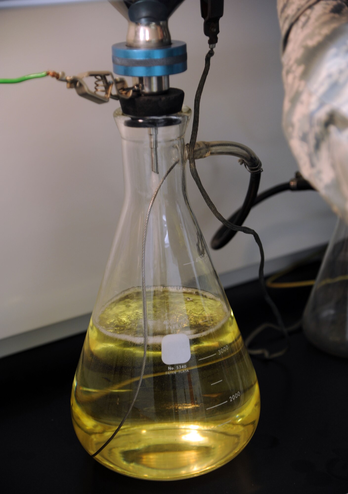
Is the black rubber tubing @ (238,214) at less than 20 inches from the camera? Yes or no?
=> No
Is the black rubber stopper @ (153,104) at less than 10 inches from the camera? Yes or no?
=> No
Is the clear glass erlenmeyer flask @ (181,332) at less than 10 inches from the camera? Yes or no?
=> No
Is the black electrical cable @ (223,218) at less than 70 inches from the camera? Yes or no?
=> Yes
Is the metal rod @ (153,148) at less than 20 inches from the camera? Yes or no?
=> No
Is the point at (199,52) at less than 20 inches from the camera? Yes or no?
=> No
